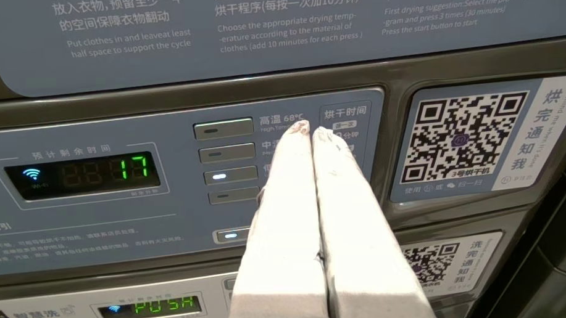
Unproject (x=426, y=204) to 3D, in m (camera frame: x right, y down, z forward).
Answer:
(0.111, 0.035, 0.312)

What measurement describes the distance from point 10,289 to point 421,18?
1.120 feet

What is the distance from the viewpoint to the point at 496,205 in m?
0.328

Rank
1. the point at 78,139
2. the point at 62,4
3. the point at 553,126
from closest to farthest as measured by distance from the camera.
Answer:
the point at 62,4 < the point at 78,139 < the point at 553,126

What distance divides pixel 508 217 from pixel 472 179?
7.3cm

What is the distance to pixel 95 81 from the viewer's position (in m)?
0.200

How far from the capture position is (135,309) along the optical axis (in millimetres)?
340

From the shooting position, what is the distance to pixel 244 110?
0.225 meters

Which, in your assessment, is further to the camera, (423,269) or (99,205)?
(423,269)

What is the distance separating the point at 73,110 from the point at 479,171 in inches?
10.70

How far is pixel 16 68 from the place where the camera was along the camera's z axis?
7.48 inches

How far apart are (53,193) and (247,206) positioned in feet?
0.402

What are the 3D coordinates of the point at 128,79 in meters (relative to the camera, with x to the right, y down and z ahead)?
(-0.078, -0.041, 0.202)

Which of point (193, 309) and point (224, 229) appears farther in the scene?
point (193, 309)

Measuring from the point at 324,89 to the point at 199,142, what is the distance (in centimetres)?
7.8

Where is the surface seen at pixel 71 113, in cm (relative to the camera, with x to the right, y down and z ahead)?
(-11.2, -2.4, 20.9)

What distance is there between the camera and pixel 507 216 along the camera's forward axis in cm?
34.1

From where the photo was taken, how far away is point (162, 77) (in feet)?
0.672

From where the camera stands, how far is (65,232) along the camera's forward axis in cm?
26.7

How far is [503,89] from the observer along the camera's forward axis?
0.249 meters

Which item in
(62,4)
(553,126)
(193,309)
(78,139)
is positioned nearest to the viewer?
(62,4)

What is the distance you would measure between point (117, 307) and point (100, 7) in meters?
0.256
